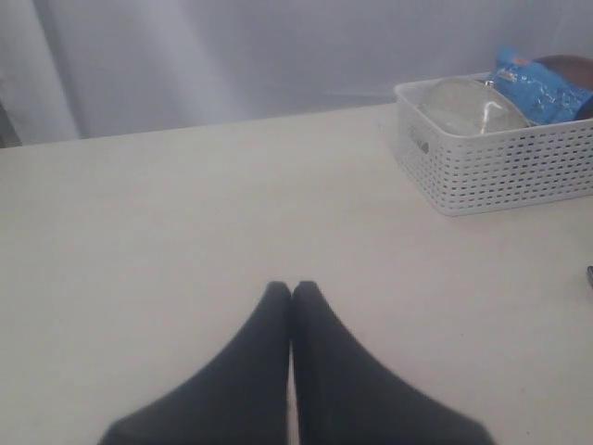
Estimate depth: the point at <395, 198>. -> approx. 51.7 cm
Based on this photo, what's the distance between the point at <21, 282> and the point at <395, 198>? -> approx. 39.1 cm
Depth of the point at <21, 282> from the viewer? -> approx. 44.0 cm
